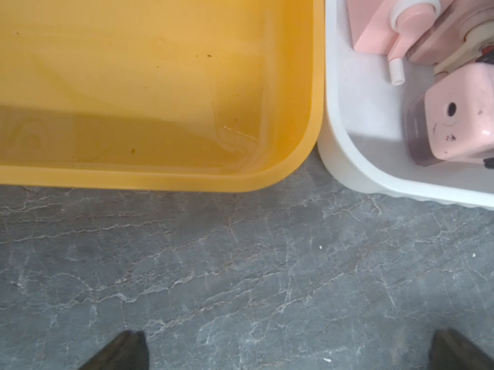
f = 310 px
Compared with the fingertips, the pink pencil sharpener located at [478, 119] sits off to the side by 12.4 centimetres to the right.
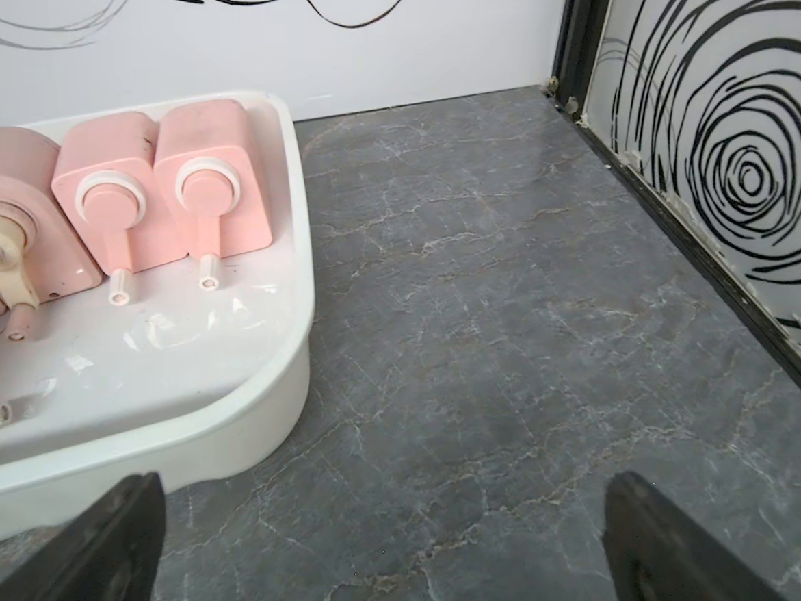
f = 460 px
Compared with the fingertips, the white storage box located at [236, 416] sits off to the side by 5.1 centimetres to the left.
